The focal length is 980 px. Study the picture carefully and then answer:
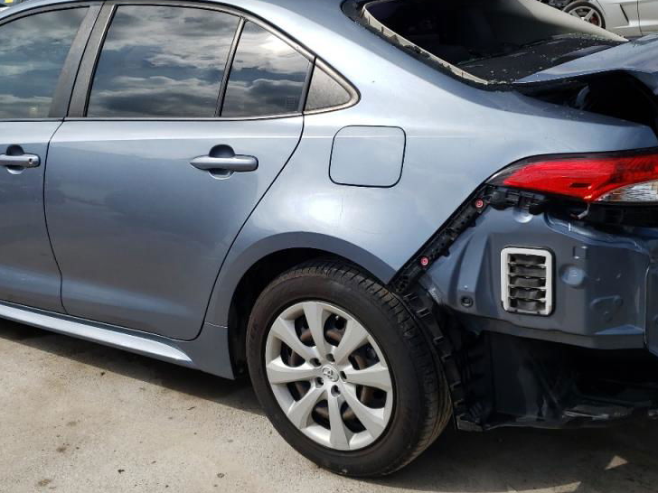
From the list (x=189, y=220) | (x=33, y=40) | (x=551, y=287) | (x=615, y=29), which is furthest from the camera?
(x=615, y=29)

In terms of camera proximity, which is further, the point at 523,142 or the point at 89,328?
the point at 89,328

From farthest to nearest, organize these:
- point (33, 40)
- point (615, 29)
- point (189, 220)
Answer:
point (615, 29) → point (33, 40) → point (189, 220)

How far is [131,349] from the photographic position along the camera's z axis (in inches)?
148

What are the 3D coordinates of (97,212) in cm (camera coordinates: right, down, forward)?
(-88, -13, 364)

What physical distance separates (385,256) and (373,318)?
20 cm

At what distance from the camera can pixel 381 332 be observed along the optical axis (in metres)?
2.99

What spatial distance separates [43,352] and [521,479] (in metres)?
2.26

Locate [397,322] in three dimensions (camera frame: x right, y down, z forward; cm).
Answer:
(20, 23, 296)

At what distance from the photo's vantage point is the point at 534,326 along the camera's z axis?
112 inches

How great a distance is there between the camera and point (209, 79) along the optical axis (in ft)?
11.4

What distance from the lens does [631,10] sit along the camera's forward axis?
13.7 metres

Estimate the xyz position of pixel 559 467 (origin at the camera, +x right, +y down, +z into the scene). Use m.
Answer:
(0.78, 0.75, 3.38)

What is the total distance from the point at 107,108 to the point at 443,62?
1359 mm

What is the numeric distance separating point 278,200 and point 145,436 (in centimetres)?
111

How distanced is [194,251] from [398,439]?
3.14 feet

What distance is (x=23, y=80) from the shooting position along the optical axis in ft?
13.1

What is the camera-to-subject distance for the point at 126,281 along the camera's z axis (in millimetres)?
3664

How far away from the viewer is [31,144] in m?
3.85

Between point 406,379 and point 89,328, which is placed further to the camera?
point 89,328

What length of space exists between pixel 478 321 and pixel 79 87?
6.14ft

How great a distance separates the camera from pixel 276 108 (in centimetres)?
327

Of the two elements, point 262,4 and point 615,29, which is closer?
point 262,4
